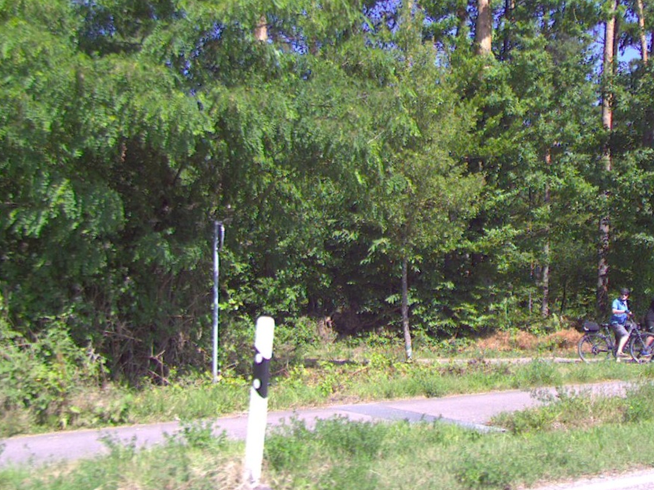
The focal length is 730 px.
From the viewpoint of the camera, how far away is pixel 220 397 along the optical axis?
9714 millimetres

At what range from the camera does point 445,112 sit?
13.2 meters

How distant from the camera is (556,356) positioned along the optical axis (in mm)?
14978

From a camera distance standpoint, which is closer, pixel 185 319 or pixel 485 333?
pixel 185 319

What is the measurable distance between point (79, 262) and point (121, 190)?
143 cm

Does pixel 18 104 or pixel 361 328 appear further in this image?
pixel 361 328

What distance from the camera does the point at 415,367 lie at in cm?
1227

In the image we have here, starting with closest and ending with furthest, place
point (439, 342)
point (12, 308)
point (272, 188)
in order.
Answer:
point (12, 308) → point (272, 188) → point (439, 342)

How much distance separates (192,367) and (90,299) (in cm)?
181

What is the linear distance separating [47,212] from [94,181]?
669 millimetres

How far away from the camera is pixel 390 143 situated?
13.5 meters

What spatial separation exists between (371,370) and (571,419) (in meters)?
5.52

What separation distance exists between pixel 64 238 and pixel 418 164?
600 cm

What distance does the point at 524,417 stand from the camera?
8.06 m

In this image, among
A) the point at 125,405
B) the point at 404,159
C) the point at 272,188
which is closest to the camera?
the point at 125,405

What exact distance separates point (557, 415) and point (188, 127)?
528 centimetres

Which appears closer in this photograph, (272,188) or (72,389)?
(72,389)

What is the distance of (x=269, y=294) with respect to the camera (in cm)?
2101

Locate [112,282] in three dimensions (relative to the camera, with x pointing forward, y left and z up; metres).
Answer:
(10.67, 3.05, -0.52)

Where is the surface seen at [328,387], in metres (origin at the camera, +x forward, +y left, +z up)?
(11.06, -0.03, -2.08)

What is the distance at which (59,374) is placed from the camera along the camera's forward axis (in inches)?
356

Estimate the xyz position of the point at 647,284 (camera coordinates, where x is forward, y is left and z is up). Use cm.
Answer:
(2056, -931, -109)

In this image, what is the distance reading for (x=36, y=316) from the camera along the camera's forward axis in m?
10.2
